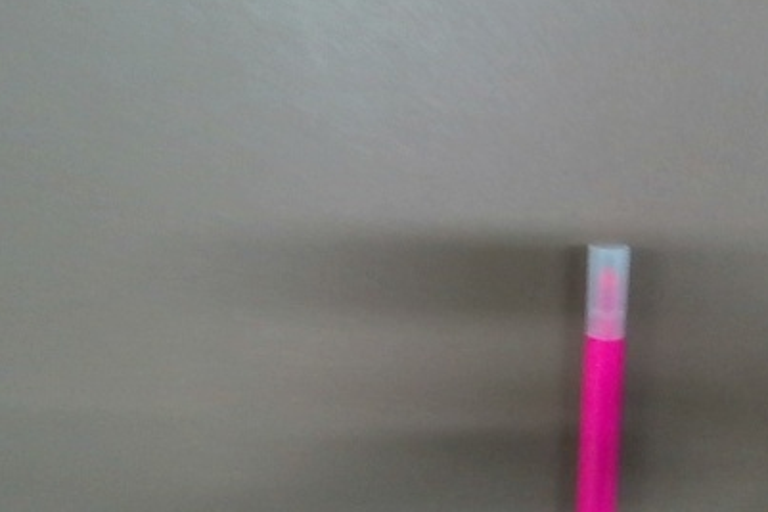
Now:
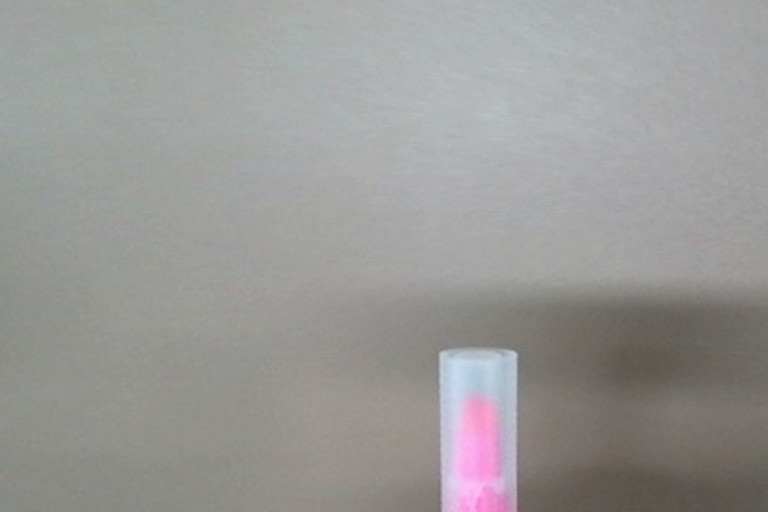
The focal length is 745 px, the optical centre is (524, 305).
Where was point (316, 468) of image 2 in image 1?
[186, 285]
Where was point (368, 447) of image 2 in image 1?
[239, 263]
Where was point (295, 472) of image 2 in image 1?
[165, 289]
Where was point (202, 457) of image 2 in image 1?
[64, 274]
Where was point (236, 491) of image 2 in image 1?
[102, 309]
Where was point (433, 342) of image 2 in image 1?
[304, 158]
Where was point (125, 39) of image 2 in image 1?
out of view
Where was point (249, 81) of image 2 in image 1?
out of view
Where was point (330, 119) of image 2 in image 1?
out of view
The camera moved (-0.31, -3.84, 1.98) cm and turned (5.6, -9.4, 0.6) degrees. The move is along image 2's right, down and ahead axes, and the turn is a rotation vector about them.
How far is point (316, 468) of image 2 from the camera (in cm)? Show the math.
Same point in image 1: (186, 285)
Lens distortion: small
With the camera's turn undone = (186, 285) rotated by (-5.6, 9.4, -0.6) degrees = (324, 360)
Shift in y = 360 - 468 = -108 px
Pixels from centre = 360 - 305 = 55 px
Depth = (focal length × move down - pixels from centre × move ahead) / shift = (745 × (-3.84) - 55 × 1.98) / (-108) = (-2860.8 - 108.9) / (-108) = -2969.7 / (-108) = 27.5 cm
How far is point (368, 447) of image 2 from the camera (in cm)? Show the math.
Same point in image 1: (239, 263)
Lens distortion: small
With the camera's turn undone = (239, 263) rotated by (-5.6, 9.4, -0.6) degrees = (372, 339)
Shift in y = 339 - 447 = -108 px
Pixels from centre = 339 - 305 = 34 px
Depth = (focal length × move down - pixels from centre × move ahead) / shift = (745 × (-3.84) - 34 × 1.98) / (-108) = (-2860.8 - 67.32) / (-108) = -2928.12 / (-108) = 27.1 cm
